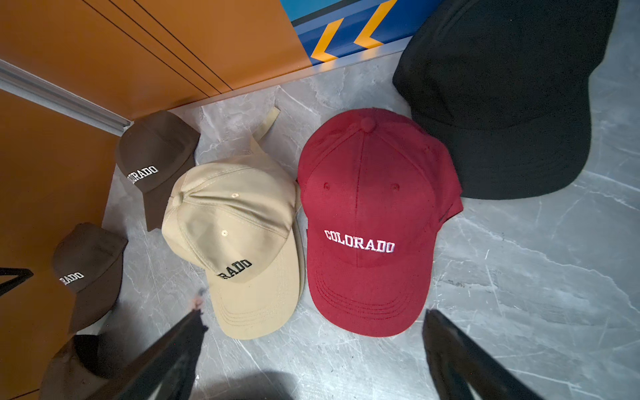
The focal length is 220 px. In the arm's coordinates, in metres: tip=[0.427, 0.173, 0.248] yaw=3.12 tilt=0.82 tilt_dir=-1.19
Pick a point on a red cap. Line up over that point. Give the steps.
Red cap: pixel (378, 178)
Spot straight below the gripper: (376, 284)
Gap right in the image ~ 0.019 m
Gap up in the image ~ 0.096 m
Image right, in the arm's axes = (cos(yaw), sin(yaw)) = (cos(3.12), sin(3.12)) = (-1.000, 0.022)
Image up, in the arm's axes = (-sin(yaw), cos(yaw)) = (-0.022, -1.000)
Move = gap right * image right + gap up * image up = 0.019 * (-1.000, 0.022) + 0.096 * (-0.022, -1.000) = (-0.021, -0.096) m
New position = tip + move = (0.427, 0.173) + (-0.021, -0.096) = (0.406, 0.077) m
Length of the move = sqrt((-0.021)**2 + (-0.096)**2) = 0.098 m
Already lined up (within 0.02 m)? 0.098 >= 0.02, so no
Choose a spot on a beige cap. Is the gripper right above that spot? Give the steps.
Beige cap: pixel (230, 214)
Spot straight below the gripper: (376, 284)
Gap right in the image ~ -0.172 m
Gap up in the image ~ 0.079 m
Image right, in the arm's axes = (cos(yaw), sin(yaw)) = (cos(3.12), sin(3.12)) = (-1.000, 0.022)
Image up, in the arm's axes = (-sin(yaw), cos(yaw)) = (-0.022, -1.000)
Move = gap right * image right + gap up * image up = -0.172 * (-1.000, 0.022) + 0.079 * (-0.022, -1.000) = (0.170, -0.083) m
New position = tip + move = (0.427, 0.173) + (0.170, -0.083) = (0.597, 0.090) m
Length of the move = sqrt(0.170**2 + (-0.083)**2) = 0.189 m
Lined up (within 0.02 m)? 0.189 >= 0.02, so no
